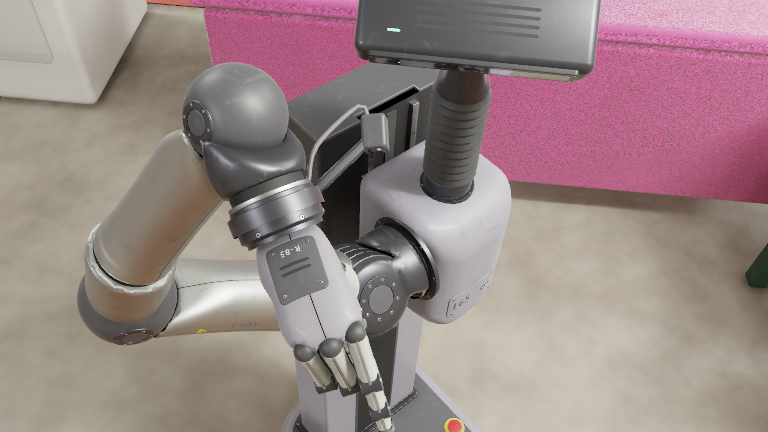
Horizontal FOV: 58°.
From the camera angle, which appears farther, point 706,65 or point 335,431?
point 706,65

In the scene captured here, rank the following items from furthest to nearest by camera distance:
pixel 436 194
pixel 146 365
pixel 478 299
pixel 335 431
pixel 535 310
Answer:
1. pixel 535 310
2. pixel 146 365
3. pixel 335 431
4. pixel 478 299
5. pixel 436 194

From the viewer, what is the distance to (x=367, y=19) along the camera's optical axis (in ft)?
2.06

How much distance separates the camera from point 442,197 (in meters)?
0.86

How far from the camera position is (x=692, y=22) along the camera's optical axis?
1.84 metres

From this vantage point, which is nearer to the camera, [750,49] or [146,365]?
[750,49]

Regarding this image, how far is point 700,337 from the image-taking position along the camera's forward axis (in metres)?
2.12

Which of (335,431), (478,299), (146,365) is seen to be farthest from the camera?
(146,365)

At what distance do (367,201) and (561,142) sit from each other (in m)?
1.37

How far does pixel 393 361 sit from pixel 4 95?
205.8 centimetres

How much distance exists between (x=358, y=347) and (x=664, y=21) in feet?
5.58

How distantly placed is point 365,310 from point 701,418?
153.3 cm

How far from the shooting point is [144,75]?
2.81 metres

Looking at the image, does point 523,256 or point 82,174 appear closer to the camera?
point 523,256

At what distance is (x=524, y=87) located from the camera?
1.98 metres

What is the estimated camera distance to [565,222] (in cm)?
239.6

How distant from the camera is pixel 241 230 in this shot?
0.44 m

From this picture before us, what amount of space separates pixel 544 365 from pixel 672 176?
2.399ft

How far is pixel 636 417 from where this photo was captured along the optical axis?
1.94m

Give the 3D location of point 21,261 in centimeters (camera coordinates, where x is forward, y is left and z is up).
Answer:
(219.4, 114.6, -14.4)

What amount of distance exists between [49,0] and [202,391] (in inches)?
55.49

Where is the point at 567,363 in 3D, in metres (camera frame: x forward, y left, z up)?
(2.040, -0.539, -0.434)

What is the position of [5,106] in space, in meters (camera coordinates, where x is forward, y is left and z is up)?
(2.659, 1.450, 0.420)
